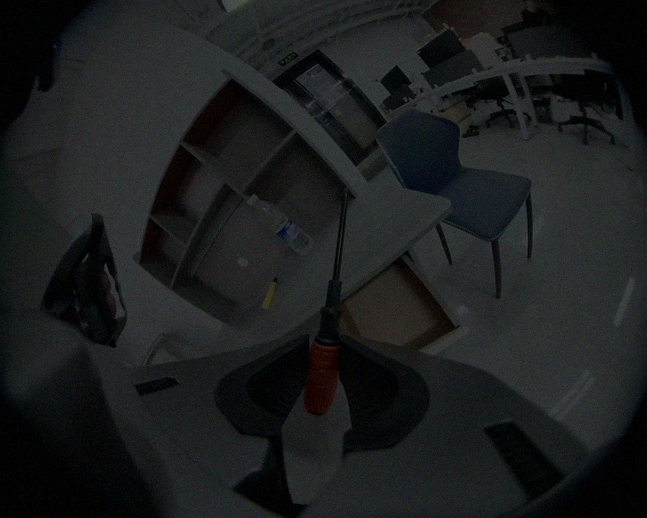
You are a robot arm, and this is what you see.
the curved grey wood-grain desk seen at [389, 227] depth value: 255 mm
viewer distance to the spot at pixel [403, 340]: 269 mm
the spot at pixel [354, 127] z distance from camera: 2341 mm
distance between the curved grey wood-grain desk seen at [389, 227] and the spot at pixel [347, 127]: 3215 mm
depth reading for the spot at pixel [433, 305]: 259 mm
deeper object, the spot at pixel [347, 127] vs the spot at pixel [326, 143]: the spot at pixel [347, 127]
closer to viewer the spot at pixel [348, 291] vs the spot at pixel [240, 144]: the spot at pixel [348, 291]
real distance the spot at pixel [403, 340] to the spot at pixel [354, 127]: 3405 mm
